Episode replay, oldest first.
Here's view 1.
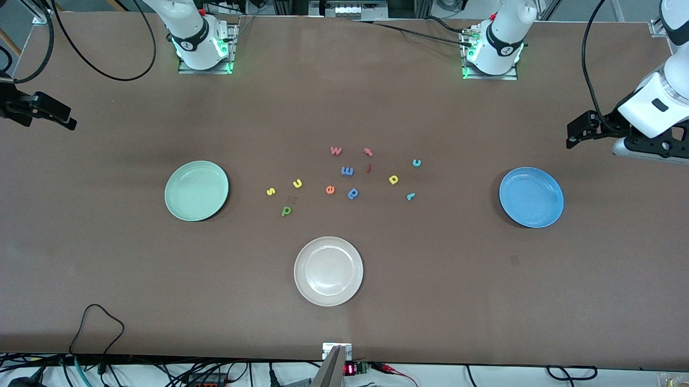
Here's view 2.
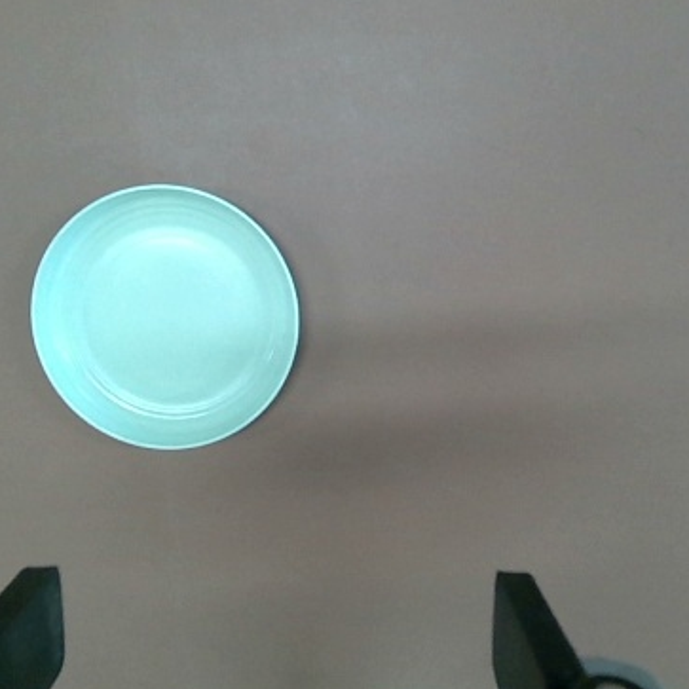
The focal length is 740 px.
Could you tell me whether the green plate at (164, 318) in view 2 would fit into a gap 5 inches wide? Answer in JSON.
{"answer": false}
